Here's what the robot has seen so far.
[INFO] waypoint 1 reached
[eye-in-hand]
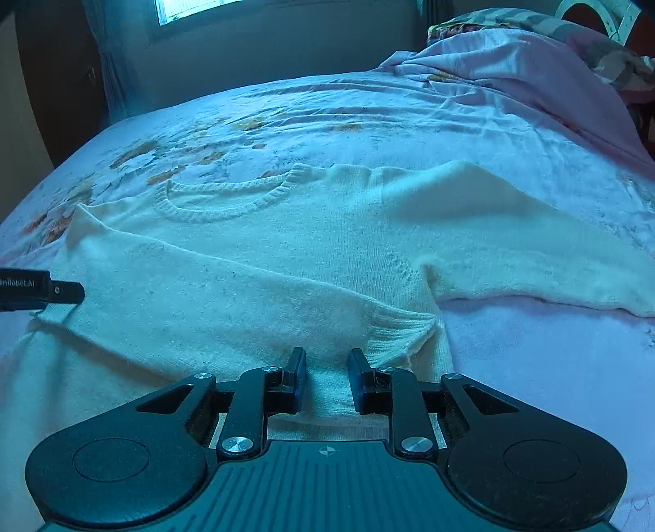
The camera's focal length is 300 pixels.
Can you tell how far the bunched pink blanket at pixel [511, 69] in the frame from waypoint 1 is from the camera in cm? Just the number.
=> 43.0
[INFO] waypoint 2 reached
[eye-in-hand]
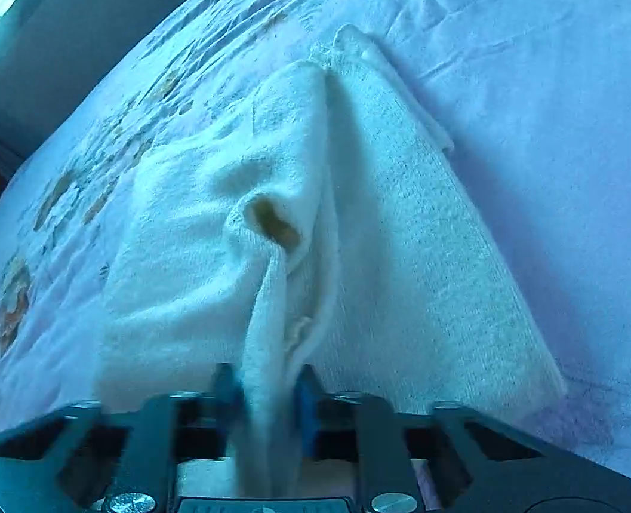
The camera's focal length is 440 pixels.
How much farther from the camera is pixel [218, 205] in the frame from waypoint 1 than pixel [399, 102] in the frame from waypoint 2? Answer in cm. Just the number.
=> 8.4
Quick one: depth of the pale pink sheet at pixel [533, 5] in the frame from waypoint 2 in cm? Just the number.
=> 21.6
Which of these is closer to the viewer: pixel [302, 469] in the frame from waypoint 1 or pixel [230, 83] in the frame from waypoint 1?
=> pixel [302, 469] in the frame from waypoint 1
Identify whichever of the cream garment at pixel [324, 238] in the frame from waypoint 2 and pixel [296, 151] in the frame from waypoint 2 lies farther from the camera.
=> pixel [296, 151] in the frame from waypoint 2
